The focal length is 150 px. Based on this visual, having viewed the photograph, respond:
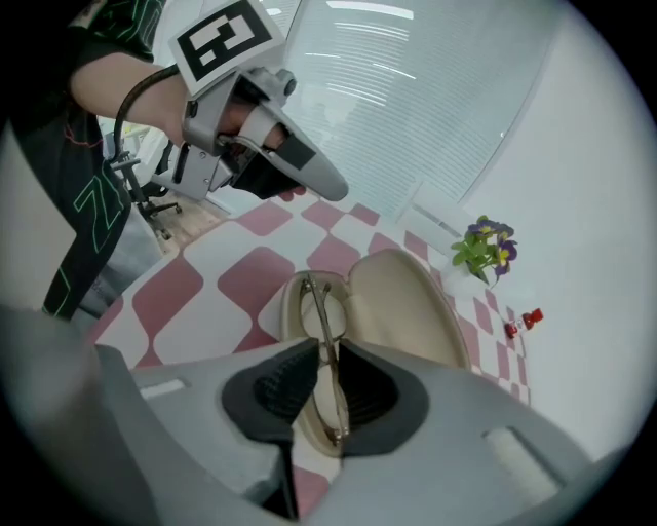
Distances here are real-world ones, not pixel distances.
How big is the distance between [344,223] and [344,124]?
615 millimetres

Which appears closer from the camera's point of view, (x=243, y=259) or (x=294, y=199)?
(x=243, y=259)

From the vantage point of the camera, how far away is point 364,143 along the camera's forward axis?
582mm

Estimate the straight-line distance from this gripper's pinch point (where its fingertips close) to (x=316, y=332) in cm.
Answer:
5.2

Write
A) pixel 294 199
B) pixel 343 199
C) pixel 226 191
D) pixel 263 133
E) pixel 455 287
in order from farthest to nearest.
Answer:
1. pixel 226 191
2. pixel 343 199
3. pixel 294 199
4. pixel 455 287
5. pixel 263 133

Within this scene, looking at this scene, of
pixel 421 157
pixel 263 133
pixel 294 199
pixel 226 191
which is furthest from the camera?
pixel 226 191

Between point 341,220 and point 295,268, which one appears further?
point 341,220

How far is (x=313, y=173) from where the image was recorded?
0.373 feet

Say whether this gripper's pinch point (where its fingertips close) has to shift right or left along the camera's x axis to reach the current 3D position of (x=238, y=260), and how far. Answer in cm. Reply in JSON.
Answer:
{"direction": "left", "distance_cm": 10.7}

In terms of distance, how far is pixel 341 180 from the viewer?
126mm

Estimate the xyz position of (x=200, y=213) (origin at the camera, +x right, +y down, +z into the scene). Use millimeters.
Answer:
(-1177, -461, 1134)

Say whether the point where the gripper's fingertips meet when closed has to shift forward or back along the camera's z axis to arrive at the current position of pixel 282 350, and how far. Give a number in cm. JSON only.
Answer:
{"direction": "back", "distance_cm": 2.3}

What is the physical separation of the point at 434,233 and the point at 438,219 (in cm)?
7.6

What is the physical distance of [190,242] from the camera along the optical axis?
167mm

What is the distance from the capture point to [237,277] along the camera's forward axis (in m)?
0.163

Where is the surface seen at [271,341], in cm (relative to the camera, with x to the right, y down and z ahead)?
(-5.6, 7.5, 13.4)

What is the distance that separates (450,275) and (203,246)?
396 mm

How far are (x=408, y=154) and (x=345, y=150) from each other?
0.932 feet

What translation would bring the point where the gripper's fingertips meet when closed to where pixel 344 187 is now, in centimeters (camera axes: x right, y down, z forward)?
(2.0, -12.2, 2.5)

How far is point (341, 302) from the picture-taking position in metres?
0.181

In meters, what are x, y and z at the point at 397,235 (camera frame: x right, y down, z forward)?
(0.151, -0.062, 0.324)

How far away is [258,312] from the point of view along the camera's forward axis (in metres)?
0.148

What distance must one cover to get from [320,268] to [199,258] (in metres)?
0.158

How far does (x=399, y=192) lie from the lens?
659mm

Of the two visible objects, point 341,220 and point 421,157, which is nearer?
point 341,220

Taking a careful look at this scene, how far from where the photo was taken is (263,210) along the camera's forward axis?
0.820ft
